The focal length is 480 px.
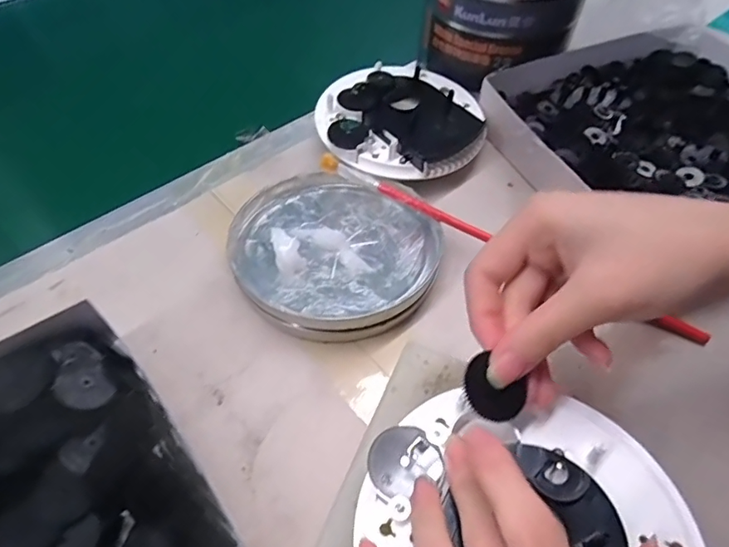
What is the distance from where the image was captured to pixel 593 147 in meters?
0.362

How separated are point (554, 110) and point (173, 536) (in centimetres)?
37.1

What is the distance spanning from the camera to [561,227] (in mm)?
183

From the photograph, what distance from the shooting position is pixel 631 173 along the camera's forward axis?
344 millimetres

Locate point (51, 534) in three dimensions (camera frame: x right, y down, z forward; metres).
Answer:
(-0.129, 0.108, 0.198)

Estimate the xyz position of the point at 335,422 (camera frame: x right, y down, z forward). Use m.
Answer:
(-0.015, 0.077, 0.250)

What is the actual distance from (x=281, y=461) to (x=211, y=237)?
0.158m

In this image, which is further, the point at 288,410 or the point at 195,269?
the point at 195,269

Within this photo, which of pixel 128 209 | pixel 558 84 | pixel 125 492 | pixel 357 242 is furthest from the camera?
pixel 558 84

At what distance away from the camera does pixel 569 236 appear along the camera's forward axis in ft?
0.592

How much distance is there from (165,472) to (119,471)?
20mm

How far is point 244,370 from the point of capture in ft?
0.881

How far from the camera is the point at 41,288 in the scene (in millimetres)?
298

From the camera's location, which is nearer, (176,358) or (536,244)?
(536,244)

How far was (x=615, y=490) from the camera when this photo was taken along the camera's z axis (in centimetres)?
18.8

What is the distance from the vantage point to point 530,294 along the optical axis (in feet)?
0.653

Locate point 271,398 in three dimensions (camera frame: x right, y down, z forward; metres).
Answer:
(-0.050, 0.067, 0.260)

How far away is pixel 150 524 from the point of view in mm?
206

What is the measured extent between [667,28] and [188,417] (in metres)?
0.458

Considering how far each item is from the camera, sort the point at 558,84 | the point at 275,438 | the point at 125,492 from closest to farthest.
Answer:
the point at 125,492, the point at 275,438, the point at 558,84

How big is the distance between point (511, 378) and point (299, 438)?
4.67 inches

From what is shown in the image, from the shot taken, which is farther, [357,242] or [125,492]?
[357,242]

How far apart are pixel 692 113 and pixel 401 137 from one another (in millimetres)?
239
